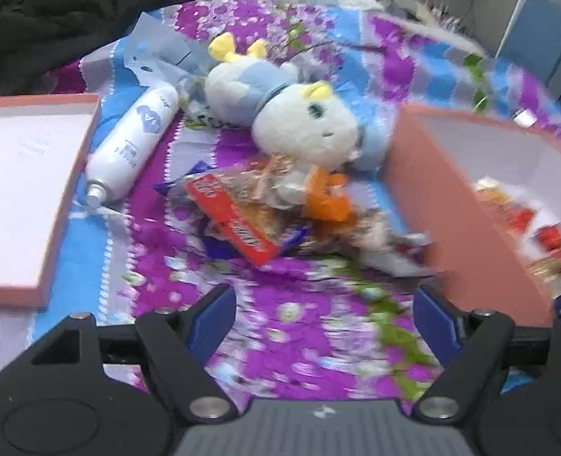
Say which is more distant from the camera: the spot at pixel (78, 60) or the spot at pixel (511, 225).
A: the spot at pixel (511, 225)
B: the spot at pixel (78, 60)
B
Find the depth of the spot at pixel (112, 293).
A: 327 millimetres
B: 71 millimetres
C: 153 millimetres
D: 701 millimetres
A
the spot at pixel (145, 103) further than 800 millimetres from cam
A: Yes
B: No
B
